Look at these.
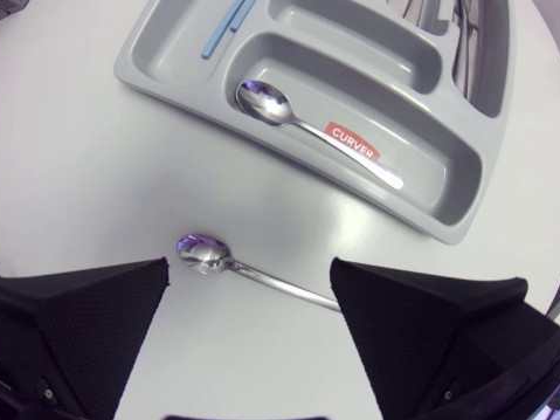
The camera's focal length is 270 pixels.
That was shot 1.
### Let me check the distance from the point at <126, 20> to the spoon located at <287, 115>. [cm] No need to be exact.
About 19 centimetres.

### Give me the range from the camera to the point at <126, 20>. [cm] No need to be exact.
About 17 centimetres.

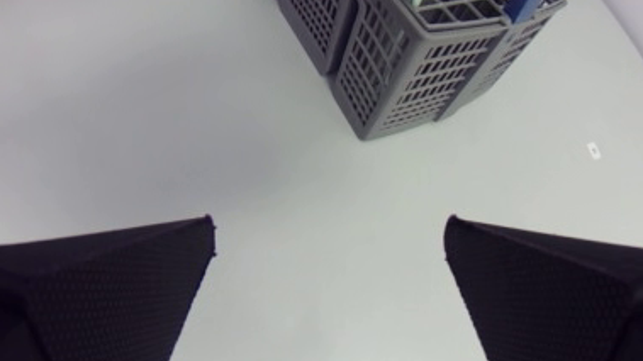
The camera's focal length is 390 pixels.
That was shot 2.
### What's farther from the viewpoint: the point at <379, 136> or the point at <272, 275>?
The point at <379, 136>.

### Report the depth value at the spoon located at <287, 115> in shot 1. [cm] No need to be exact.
About 17 centimetres.

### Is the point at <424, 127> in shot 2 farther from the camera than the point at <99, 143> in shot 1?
Yes.

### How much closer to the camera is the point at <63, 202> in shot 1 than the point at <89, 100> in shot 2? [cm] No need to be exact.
6 centimetres.

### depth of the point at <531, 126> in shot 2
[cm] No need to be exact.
About 31 centimetres.

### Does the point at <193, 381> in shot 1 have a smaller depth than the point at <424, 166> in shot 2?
Yes.

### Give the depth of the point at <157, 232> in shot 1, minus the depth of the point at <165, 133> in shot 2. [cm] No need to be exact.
-6 centimetres.

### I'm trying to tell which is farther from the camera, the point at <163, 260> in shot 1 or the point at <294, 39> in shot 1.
The point at <294, 39> in shot 1.

